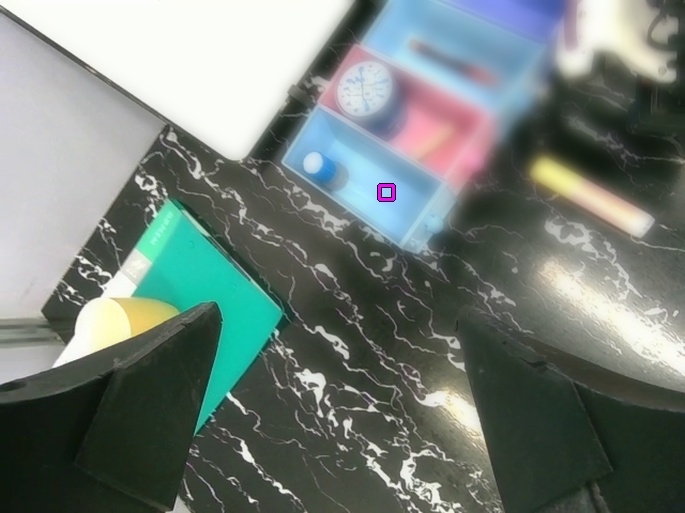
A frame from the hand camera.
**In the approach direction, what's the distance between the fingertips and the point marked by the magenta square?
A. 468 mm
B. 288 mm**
B.

